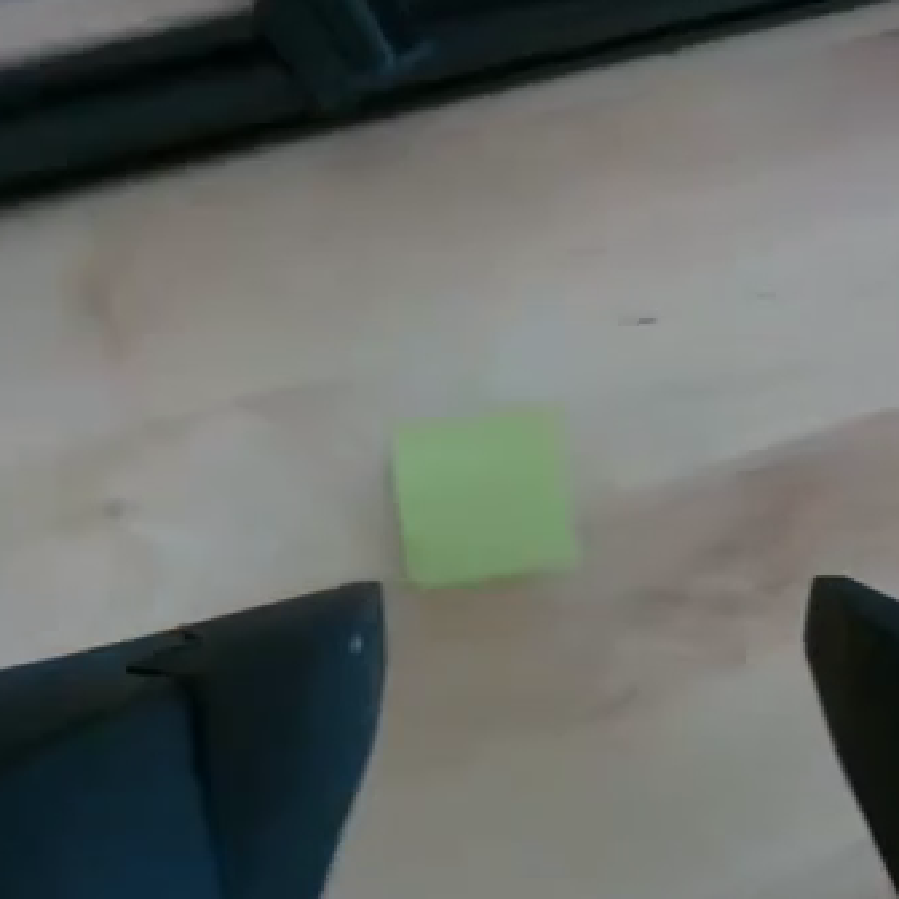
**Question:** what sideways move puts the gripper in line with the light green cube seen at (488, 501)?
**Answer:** 1.6 cm left

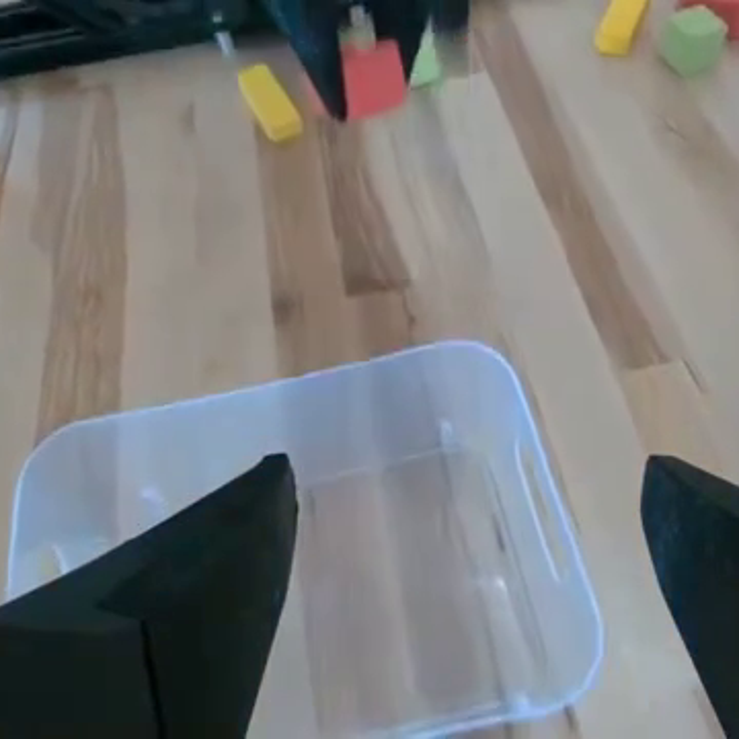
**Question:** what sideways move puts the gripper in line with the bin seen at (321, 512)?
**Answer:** 5.5 cm left

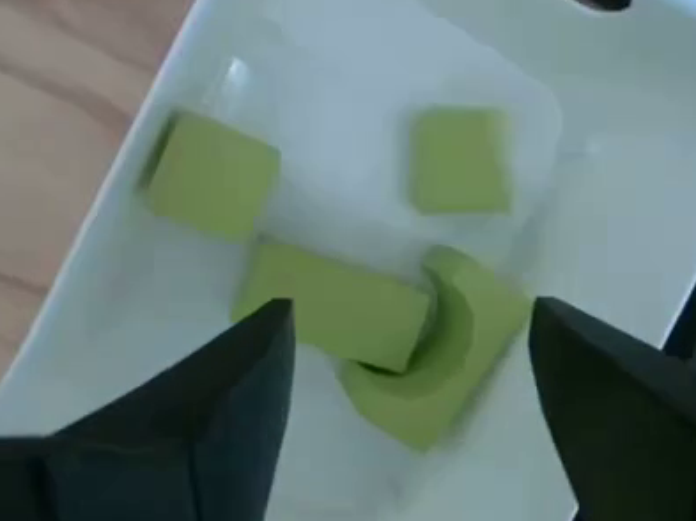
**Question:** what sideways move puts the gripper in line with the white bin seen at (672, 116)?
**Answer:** 7.6 cm right

